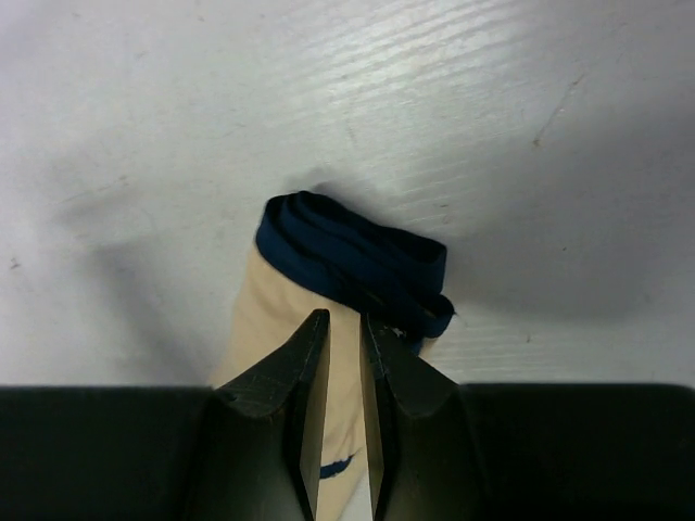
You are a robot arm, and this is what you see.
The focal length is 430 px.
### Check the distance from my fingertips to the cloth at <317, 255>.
Roughly 21 mm.

